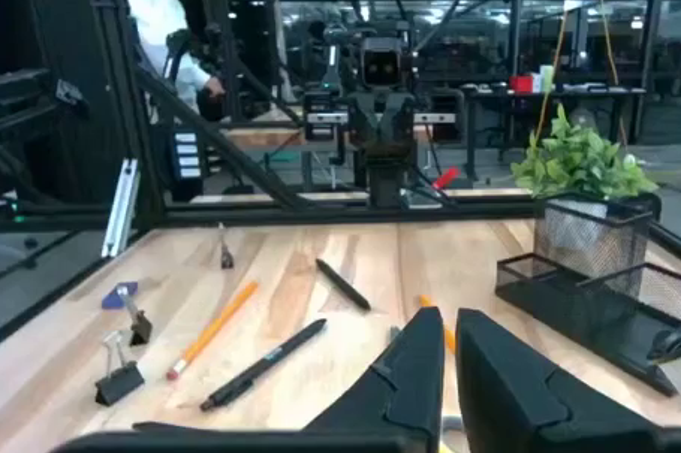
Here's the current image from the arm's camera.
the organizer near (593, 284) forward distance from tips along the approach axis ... 29.4 centimetres
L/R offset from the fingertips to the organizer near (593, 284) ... 14.9 centimetres to the right
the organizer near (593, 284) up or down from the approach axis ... down
